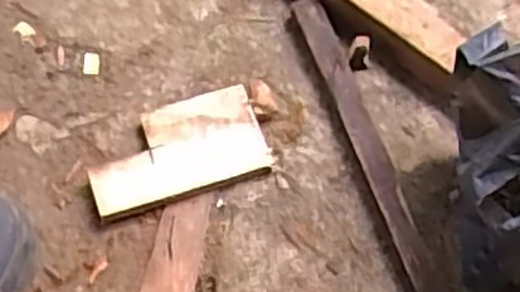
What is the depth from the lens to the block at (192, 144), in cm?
78.0
